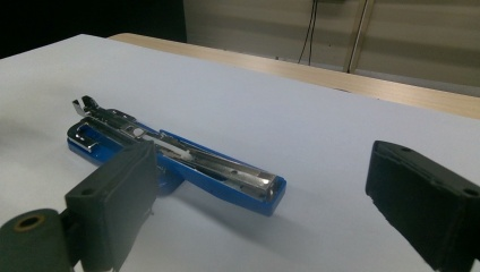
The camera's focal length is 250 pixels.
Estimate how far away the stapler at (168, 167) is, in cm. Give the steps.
Real size: about 4.1 cm
Edges: (160, 188), (181, 138)
Apparent size = sqrt((181 - 160)^2 + (188 - 138)^2) = 54 px
Depth = focal length * real size / apparent size = 250 * 4.1 / 54 = 19.0 cm
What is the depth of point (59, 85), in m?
0.347
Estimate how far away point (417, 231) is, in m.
0.072
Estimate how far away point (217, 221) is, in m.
0.171
